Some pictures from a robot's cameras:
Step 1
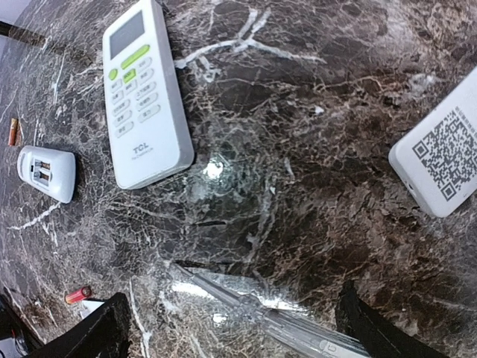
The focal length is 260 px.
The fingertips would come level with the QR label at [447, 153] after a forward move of 0.007 metres.
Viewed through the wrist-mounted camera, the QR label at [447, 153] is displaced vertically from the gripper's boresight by 0.065 metres up.
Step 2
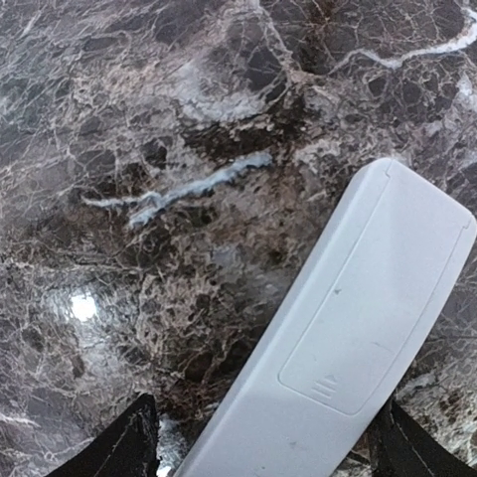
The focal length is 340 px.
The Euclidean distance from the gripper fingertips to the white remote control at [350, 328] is 0.041 metres.
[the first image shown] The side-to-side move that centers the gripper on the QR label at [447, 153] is 0.081 metres right.
